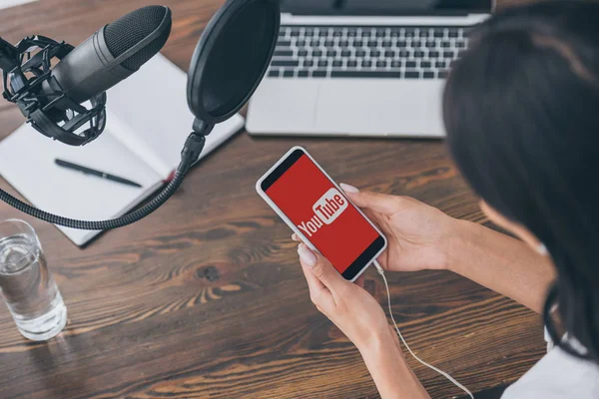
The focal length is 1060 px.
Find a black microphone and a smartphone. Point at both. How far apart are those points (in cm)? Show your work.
Black microphone: at (109, 55), depth ≈ 95.3 cm
Smartphone: at (320, 212), depth ≈ 118.4 cm
Gap in the image plane ≈ 24.2 cm
Depth gap = 118.4 - 95.3 = 23.1 cm
Straight-line distance = √(gap in the image plane² + depth gap²) = √(24.2² + 23.1²) = 33.5 cm
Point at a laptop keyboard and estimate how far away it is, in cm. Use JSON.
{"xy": [366, 52], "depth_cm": 136.2}
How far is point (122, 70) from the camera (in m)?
0.965
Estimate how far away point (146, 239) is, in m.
1.249
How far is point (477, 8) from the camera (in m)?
1.380
